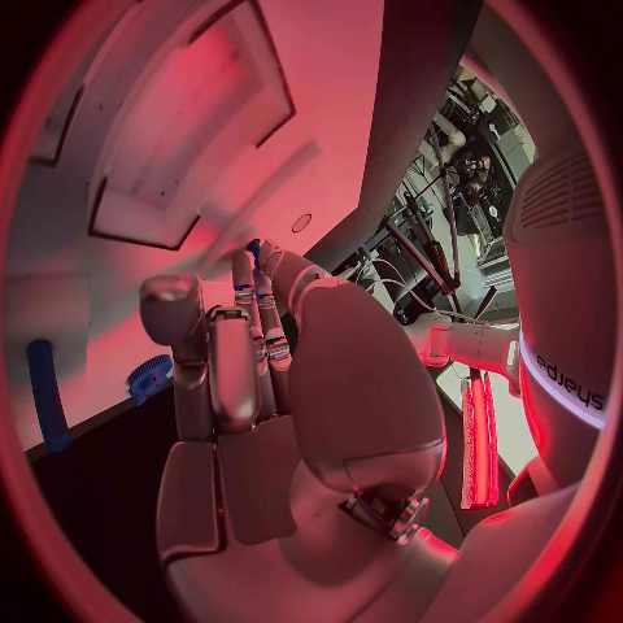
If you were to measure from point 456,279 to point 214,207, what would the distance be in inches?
31.93

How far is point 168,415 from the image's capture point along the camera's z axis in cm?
29.9

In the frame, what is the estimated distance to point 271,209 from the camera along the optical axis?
11.4 centimetres

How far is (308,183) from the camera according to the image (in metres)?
0.12

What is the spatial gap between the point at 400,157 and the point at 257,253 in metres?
0.22

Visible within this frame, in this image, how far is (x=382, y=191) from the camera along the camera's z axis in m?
0.26

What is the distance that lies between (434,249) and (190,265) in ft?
2.53

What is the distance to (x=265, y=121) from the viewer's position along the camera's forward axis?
0.151 feet

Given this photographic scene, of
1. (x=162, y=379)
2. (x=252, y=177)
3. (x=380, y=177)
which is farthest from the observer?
(x=380, y=177)

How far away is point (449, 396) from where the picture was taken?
171.3cm

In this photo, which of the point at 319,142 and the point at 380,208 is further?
the point at 380,208

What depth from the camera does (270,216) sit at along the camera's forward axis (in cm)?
11.9

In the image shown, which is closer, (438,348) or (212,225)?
(212,225)

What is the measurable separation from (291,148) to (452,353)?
1.724ft

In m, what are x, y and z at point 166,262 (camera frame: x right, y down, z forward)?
(-0.085, -0.023, 0.085)

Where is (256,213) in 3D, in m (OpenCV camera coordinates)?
(-0.033, -0.051, 0.105)

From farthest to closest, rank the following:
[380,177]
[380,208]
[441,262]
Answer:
[441,262]
[380,208]
[380,177]

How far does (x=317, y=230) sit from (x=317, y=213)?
1.59 inches

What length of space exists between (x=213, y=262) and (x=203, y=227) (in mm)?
32

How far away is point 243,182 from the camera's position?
0.271 ft

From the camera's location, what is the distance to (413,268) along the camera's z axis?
1.31 meters

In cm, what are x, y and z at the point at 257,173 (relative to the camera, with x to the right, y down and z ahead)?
(-2.7, -6.2, 8.4)

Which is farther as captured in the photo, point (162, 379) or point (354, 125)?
point (162, 379)
